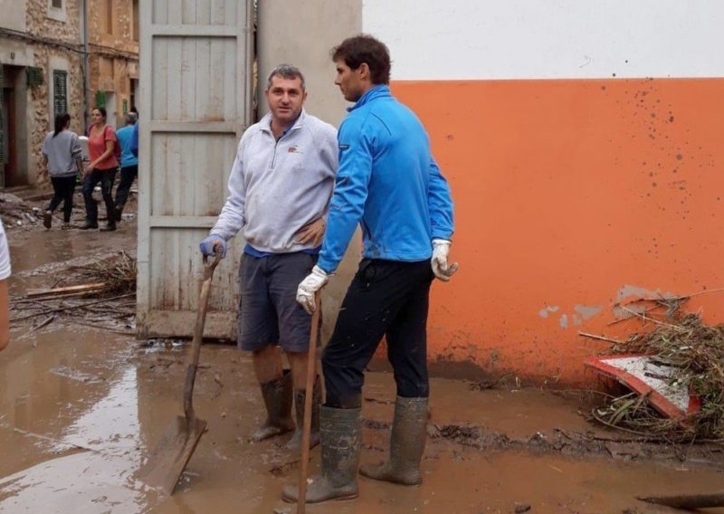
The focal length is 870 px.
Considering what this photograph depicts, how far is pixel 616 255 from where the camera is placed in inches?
201

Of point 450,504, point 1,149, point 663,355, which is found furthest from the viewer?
point 1,149

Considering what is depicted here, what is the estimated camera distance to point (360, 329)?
3.77 metres

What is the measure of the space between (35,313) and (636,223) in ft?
15.5

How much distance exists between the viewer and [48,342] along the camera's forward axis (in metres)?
6.29

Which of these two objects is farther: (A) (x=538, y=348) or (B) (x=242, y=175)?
(A) (x=538, y=348)

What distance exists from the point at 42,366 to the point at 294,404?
7.13 feet

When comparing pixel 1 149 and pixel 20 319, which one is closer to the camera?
pixel 20 319

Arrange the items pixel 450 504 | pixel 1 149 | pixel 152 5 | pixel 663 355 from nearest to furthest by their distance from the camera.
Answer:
pixel 450 504
pixel 663 355
pixel 152 5
pixel 1 149

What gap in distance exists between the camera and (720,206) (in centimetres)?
493

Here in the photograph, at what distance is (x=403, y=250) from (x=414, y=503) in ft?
3.72

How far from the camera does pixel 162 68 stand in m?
6.02

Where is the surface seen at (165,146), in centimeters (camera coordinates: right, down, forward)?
(-138, -77, 610)

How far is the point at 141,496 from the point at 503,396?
2259mm

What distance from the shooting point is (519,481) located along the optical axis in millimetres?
4125

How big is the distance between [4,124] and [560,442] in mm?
16113

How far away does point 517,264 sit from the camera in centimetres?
523

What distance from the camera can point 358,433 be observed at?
12.8ft

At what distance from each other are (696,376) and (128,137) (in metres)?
10.0

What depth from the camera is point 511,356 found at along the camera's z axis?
5.34 meters

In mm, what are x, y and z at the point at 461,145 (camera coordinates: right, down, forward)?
(595, -672, 5242)

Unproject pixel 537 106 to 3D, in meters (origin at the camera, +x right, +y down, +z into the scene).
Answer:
(1.03, -0.88, 5.12)

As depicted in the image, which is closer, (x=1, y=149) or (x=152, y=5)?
(x=152, y=5)
